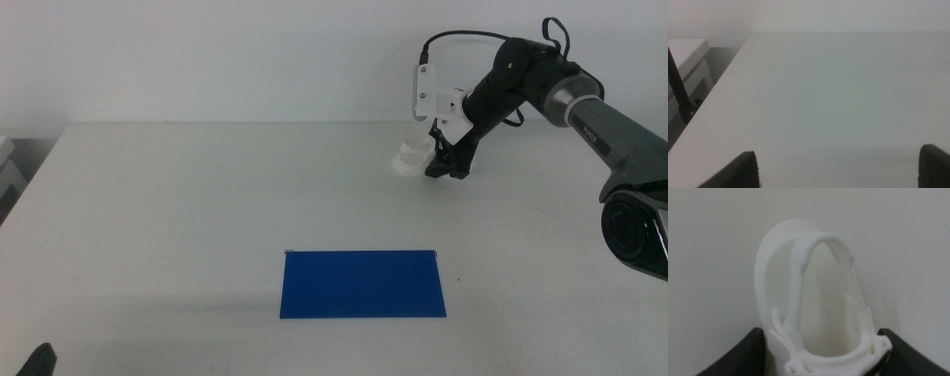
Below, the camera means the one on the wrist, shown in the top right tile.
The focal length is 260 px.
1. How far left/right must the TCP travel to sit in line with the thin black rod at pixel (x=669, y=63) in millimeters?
245 mm left
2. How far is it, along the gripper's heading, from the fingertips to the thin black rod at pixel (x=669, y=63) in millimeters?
approx. 288 mm
